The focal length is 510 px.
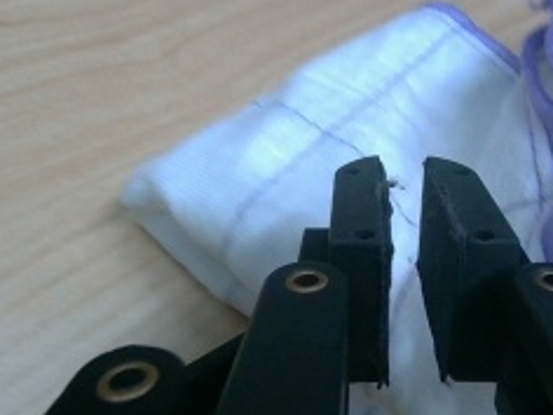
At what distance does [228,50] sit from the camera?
20.4 cm

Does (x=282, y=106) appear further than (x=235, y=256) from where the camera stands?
Yes

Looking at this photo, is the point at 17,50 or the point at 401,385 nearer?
the point at 401,385

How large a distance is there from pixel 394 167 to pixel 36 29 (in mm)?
143

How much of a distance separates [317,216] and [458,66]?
9.2 centimetres

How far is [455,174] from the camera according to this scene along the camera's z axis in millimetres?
83

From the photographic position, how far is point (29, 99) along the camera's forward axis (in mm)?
178

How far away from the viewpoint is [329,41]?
0.216m

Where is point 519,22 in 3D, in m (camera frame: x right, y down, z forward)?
(0.126, -0.097, 0.246)

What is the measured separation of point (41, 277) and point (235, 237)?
5.5 centimetres

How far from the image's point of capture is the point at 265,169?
139 mm

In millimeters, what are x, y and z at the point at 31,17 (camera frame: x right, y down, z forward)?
(-90, -71, 201)

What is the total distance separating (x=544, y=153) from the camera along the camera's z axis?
13.4 cm

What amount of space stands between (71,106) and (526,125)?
0.146 metres

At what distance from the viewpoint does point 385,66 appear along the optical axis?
0.566 ft

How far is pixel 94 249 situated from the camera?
0.151m

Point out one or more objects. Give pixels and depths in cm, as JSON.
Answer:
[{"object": "cloth", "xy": [326, 127], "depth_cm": 15.1}]

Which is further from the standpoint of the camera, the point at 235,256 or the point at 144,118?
the point at 144,118
